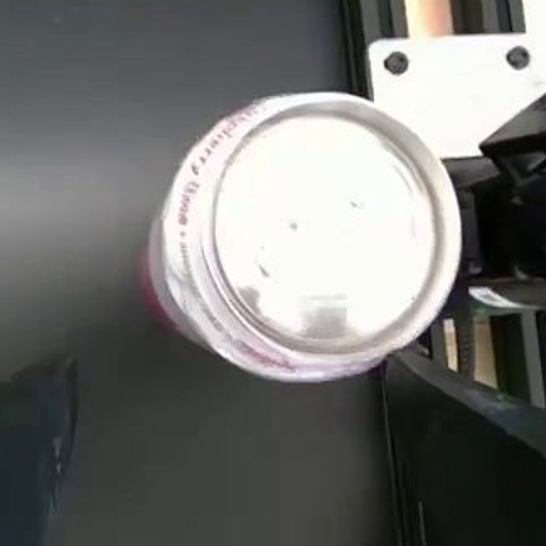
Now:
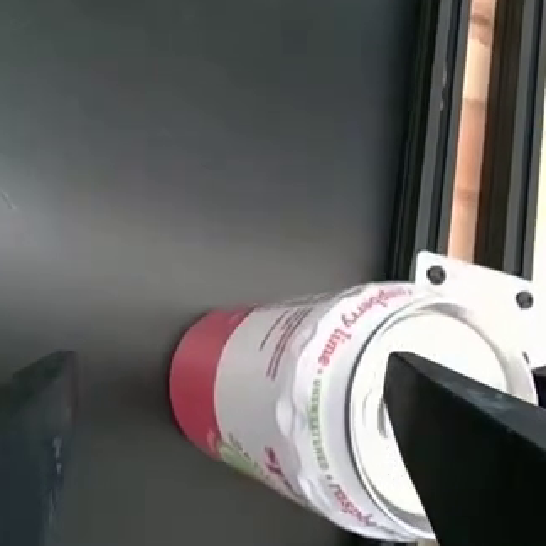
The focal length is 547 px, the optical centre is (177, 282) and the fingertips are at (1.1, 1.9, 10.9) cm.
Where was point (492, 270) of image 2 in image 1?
[470, 36]
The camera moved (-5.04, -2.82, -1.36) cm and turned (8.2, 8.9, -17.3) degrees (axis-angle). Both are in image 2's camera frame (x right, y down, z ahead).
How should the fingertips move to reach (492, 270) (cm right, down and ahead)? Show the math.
Same point in image 1: (470, 36)
Lens distortion: small
With the camera's turn undone = (470, 36) rotated by (-8.2, -8.9, 17.3) degrees = (401, 212)
Parallax in x = 401 − 492 = -91 px
Pixels from centre = 401 − 177 = 224 px
Depth = (focal length × move right − pixels from centre × move ahead) / parallax = (547 × (-5.04) − 224 × (-1.36)) / (-91) = (-2756.88 − (-304.64)) / (-91) = -2452.24 / (-91) = 26.9 cm
Right of the camera ≈ 15.6 cm
Down from the camera ≈ -0.6 cm
Offset = (right, down, depth) − fingertips = (15.6, -0.6, 26.9) − (1.1, 1.9, 10.9) = (14.5, -2.5, 16.0) cm
Between the fingers? no
